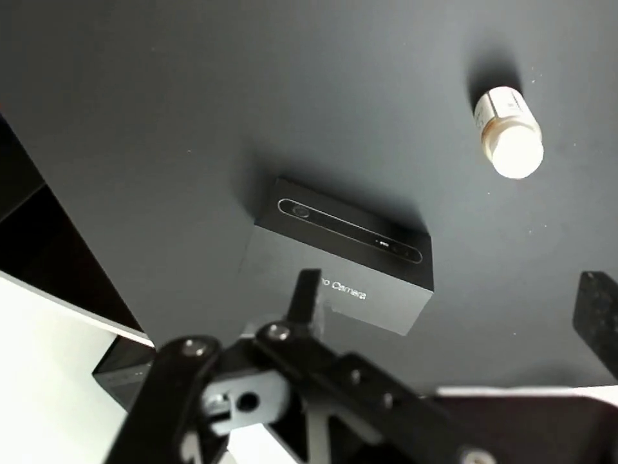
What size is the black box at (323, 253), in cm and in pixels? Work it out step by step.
Physical size ≈ 19.6 cm
Endpoints: (253, 230), (432, 290)
Size in pixels = √((432 - 253)² + (290 - 230)²) = 189 px
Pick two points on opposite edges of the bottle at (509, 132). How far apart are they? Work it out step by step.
Physical size ≈ 5.0 cm
Endpoints: (483, 148), (534, 118)
Size in pixels = √((534 - 483)² + (148 - 118)²) = 59 px
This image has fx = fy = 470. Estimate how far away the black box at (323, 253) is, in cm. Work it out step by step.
Distance from the camera = focal length × physical size / size in pixels = 470 × 19.6 / 189 = 48.7 cm
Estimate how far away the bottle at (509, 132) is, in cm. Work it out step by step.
Distance from the camera = focal length × physical size / size in pixels = 470 × 5.0 / 59 = 39.8 cm
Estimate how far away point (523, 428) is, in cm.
8.7
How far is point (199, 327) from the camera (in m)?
0.724
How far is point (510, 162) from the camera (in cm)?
40.2
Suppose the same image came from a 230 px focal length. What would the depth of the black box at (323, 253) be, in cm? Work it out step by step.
Distance from the camera = focal length × physical size / size in pixels = 230 × 19.6 / 189 = 23.9 cm
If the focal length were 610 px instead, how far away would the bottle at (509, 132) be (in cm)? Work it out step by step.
Distance from the camera = focal length × physical size / size in pixels = 610 × 5.0 / 59 = 51.7 cm
